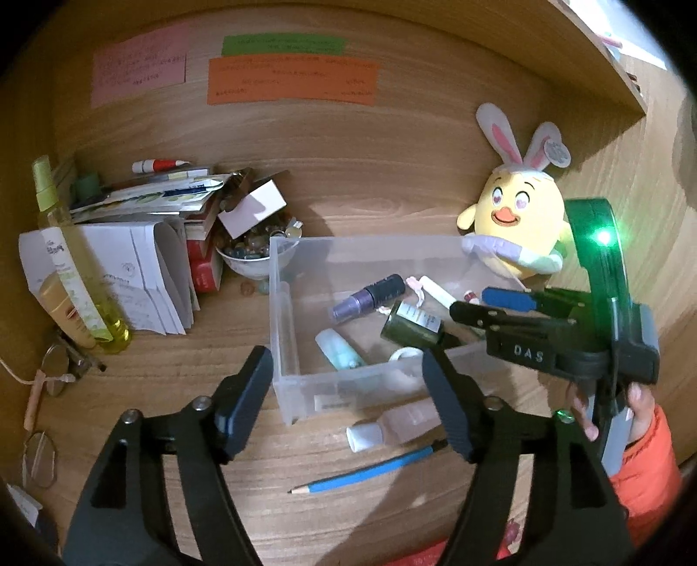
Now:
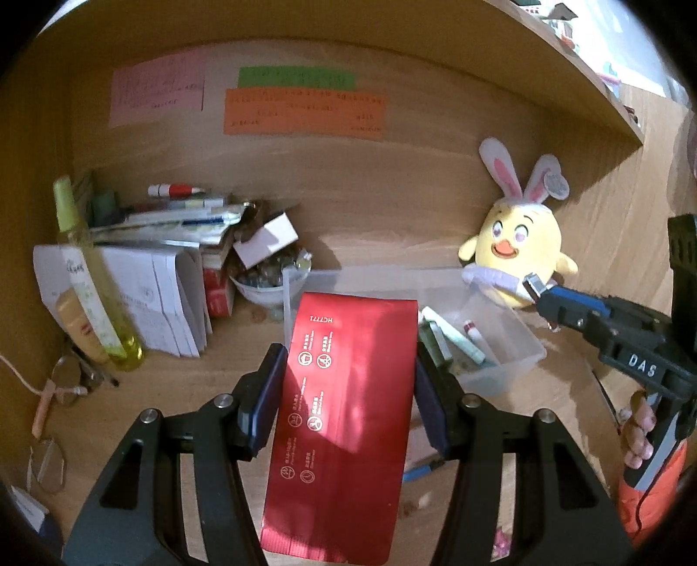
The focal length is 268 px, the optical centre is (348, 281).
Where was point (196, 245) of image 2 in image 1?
[177, 214]
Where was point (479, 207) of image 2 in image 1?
[478, 174]
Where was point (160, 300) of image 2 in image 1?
[141, 276]
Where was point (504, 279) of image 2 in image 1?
[505, 247]
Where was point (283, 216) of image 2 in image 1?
[270, 183]
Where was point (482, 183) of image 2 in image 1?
[479, 150]
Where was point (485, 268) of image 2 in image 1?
[485, 237]
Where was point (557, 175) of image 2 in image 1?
[558, 143]
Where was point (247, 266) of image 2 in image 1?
[233, 236]
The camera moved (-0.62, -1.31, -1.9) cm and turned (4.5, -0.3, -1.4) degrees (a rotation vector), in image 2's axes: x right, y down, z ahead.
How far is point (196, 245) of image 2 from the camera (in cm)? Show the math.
In image 1: (177, 214)
Lens distortion: too large to triangulate
Estimated depth ~ 20.8 cm
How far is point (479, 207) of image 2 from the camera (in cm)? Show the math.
In image 1: (478, 174)
Lens distortion: too large to triangulate
Estimated depth ~ 42.7 cm
